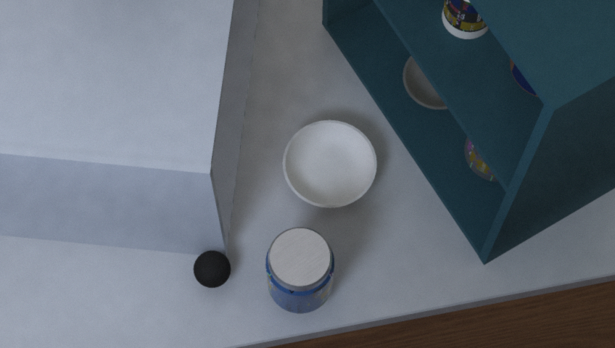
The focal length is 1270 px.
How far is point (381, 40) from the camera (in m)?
1.455
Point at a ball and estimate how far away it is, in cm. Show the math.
Position in the image: (212, 269)
Endpoints: (212, 250), (212, 287)
Apparent size = 287 − 250 = 37 px
Real size ≈ 3.9 cm
Depth = focal length × real size ÷ apparent size = 1270 × 3.9 ÷ 37 = 133.9 cm
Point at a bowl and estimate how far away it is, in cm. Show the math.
Position in the image: (329, 164)
Endpoints: (283, 164), (376, 164)
Apparent size = 376 − 283 = 93 px
Real size ≈ 10.3 cm
Depth = focal length × real size ÷ apparent size = 1270 × 10.3 ÷ 93 = 140.7 cm
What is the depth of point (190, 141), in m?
1.146
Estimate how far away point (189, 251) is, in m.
1.367
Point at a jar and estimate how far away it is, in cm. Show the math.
Position in the image: (299, 270)
Endpoints: (266, 270), (333, 270)
Apparent size = 333 − 266 = 67 px
Real size ≈ 6.8 cm
Depth = focal length × real size ÷ apparent size = 1270 × 6.8 ÷ 67 = 128.9 cm
